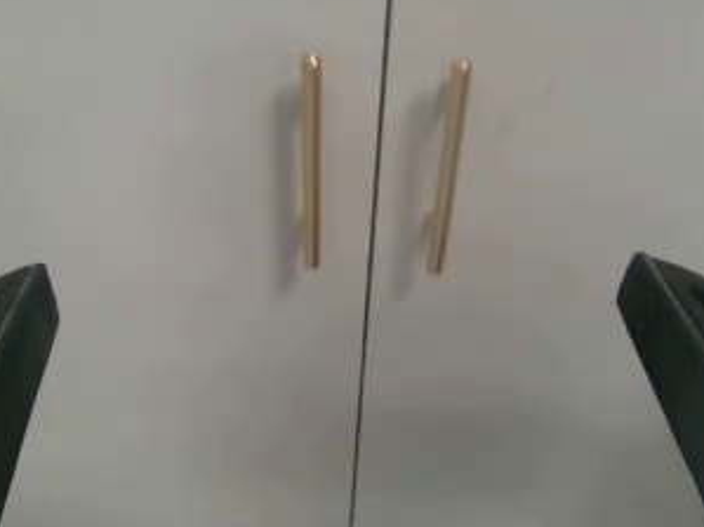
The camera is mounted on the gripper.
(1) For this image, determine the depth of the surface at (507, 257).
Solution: 53.0 cm
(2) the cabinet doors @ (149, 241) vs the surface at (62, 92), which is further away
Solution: the cabinet doors @ (149, 241)
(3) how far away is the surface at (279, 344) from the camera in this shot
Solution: 58.2 cm
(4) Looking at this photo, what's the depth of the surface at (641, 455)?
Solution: 67.6 cm
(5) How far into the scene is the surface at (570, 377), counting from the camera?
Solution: 61.0 cm
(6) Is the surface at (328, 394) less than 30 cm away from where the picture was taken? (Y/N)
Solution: N
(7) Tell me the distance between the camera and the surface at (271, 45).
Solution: 42.4 cm
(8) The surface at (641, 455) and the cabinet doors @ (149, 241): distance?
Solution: 46.1 cm
